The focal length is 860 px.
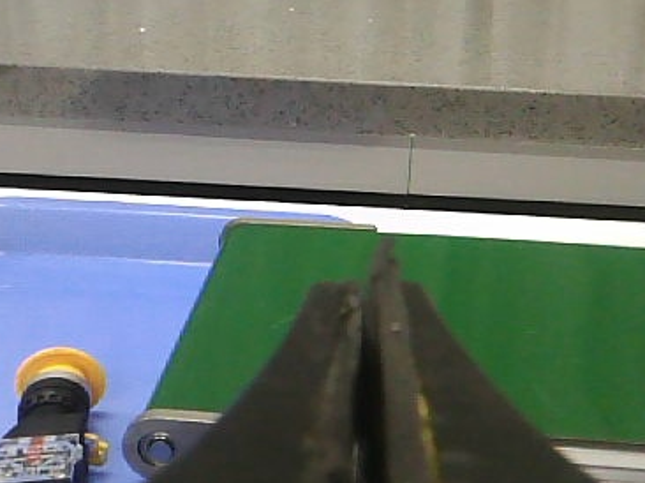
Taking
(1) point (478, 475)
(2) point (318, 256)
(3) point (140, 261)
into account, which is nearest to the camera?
(1) point (478, 475)

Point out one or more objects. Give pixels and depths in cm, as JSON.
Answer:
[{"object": "button", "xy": [46, 438], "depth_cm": 36.2}]

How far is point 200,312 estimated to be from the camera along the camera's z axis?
388 mm

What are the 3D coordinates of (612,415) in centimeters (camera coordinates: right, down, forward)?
(10.9, 6.4, 32.9)

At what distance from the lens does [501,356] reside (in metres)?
0.36

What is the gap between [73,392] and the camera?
39.2cm

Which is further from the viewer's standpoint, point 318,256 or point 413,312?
point 318,256

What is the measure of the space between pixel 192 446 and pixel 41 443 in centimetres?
30.3

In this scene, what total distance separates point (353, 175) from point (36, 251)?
0.732 ft

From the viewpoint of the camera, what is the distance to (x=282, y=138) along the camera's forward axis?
2.041 feet

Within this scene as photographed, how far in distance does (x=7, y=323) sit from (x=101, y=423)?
107 millimetres

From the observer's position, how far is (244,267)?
16.40 inches

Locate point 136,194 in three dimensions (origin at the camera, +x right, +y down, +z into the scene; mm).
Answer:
(-139, -35, 655)

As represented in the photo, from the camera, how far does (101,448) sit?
383 mm

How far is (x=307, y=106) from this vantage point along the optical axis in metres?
0.60

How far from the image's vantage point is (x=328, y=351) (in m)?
0.10

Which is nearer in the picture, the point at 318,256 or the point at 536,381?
the point at 536,381

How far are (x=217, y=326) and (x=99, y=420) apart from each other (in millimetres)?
86
